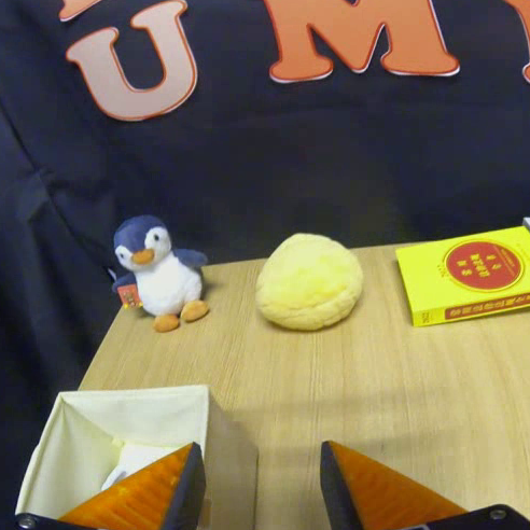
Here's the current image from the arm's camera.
Of the plush penguin and the yellow book, the more distant from the viewpoint is the plush penguin.
Comparing the yellow round plush and the wooden table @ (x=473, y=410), the smaller distance from the camera belongs to the wooden table.
The Euclidean distance from the yellow round plush @ (x=309, y=281) to the plush penguin @ (x=158, y=273) measures 26.6 centimetres.
The physical width of the yellow round plush comes out to 15.5 centimetres.
Measured in 3D, the distance from the yellow book @ (x=478, y=276) to the wooden table is 24.1 centimetres.
